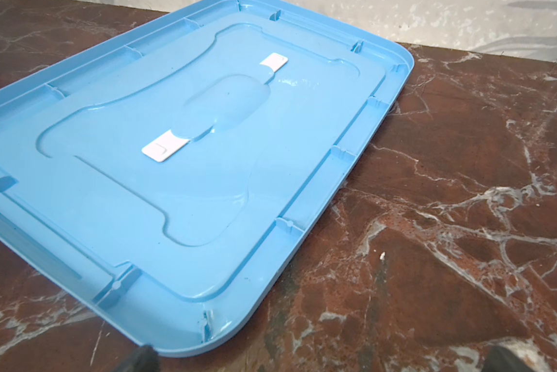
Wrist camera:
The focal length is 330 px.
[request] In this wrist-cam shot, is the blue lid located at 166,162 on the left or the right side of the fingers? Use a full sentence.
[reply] In the photo, the blue lid located at 166,162 is found to the left of the gripper.
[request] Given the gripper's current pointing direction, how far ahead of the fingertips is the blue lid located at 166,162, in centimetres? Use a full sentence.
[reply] The axial distance from the jaws to the blue lid located at 166,162 is 14.6 centimetres.
